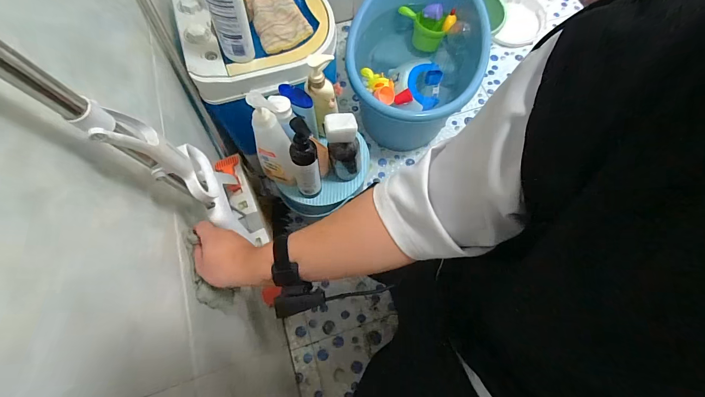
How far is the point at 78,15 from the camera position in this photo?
16.56 inches

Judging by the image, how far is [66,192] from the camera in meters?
0.294

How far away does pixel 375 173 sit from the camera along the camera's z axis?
3.748 ft

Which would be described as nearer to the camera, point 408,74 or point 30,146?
point 30,146

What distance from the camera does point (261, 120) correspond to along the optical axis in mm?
586

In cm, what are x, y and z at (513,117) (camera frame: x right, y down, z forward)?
(13.4, -6.7, 26.4)

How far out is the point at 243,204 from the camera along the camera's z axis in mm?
741

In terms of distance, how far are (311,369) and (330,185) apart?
1.776 ft

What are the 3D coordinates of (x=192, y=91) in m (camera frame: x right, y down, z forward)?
(-0.362, -0.241, 0.716)

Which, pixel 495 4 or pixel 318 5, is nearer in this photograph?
pixel 318 5

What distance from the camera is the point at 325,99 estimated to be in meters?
0.684

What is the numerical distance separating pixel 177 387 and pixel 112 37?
0.515 m

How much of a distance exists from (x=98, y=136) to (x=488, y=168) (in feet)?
1.188

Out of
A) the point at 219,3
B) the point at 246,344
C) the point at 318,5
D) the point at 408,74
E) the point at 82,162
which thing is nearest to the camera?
the point at 82,162

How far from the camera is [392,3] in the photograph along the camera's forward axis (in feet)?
3.479

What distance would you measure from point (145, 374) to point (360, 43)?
42.94 inches

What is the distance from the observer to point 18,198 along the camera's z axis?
0.249m

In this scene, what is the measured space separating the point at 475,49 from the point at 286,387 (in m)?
1.171

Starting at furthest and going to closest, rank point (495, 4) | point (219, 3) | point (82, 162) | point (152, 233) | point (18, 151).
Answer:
1. point (495, 4)
2. point (219, 3)
3. point (152, 233)
4. point (82, 162)
5. point (18, 151)

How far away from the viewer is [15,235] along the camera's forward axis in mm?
236

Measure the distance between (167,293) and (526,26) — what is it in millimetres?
1589

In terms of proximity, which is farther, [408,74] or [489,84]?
[489,84]

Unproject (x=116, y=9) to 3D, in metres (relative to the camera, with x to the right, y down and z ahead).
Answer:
(-0.386, -0.309, 0.516)
